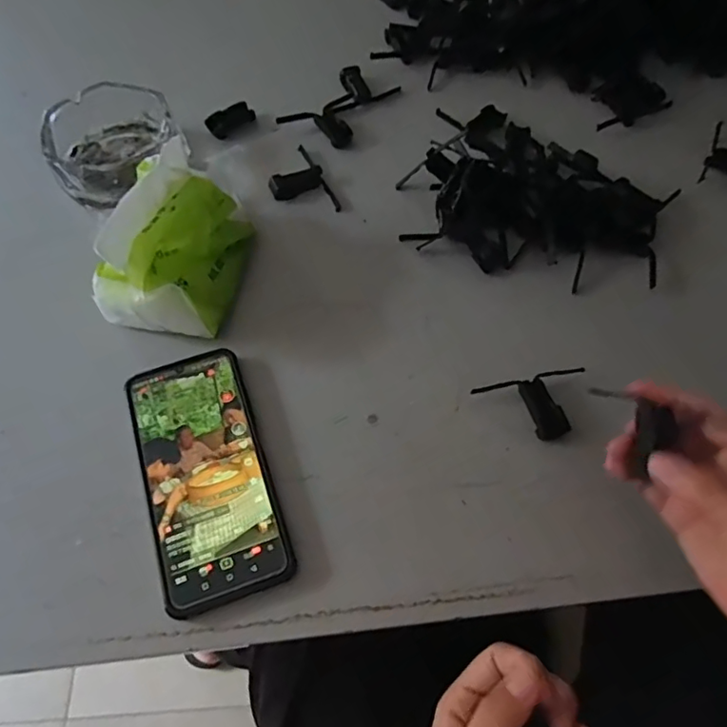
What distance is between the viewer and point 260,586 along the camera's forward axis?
0.34 meters

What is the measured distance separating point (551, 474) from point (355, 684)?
213 millimetres

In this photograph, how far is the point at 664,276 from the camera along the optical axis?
0.46 metres

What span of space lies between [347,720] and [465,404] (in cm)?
24.2

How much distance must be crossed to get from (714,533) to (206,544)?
0.927 feet

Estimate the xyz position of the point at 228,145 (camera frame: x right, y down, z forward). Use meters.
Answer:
(-0.130, -0.211, 0.543)

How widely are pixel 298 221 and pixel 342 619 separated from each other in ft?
1.06

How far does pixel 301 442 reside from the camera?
15.62 inches

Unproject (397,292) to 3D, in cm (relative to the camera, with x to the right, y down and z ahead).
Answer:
(2.7, -5.7, 45.5)

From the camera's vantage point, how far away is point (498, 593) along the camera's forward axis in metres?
0.35

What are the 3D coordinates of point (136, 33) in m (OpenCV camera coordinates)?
(-0.285, -0.414, 0.705)

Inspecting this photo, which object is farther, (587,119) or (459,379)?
(587,119)

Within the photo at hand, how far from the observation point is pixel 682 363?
1.428 ft

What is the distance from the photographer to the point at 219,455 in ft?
1.24

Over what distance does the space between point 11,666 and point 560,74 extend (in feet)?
2.25

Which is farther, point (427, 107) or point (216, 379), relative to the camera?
point (427, 107)

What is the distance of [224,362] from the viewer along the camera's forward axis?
16.12 inches

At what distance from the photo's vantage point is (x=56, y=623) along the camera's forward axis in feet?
1.12

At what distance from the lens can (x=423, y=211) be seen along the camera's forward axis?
491mm

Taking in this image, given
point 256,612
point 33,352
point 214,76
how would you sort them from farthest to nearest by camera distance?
point 214,76, point 33,352, point 256,612

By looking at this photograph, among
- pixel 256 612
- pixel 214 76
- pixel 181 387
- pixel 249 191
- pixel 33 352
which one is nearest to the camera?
pixel 256 612

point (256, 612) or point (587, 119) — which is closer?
point (256, 612)

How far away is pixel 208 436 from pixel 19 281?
0.24 metres
